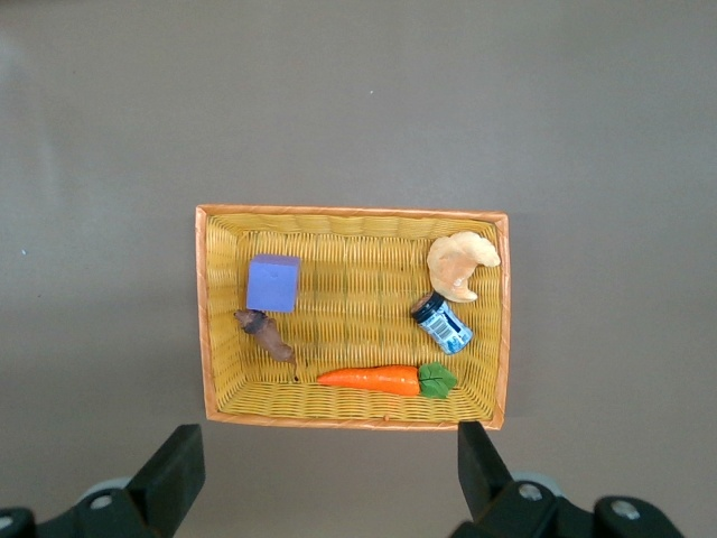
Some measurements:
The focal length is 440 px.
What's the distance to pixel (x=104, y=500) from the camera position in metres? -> Approximately 0.103 meters.
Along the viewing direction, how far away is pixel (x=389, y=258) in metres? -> Approximately 0.606 meters.
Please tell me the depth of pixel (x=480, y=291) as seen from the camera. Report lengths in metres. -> Approximately 0.588 meters.
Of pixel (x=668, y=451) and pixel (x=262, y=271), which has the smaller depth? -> Pixel (x=262, y=271).
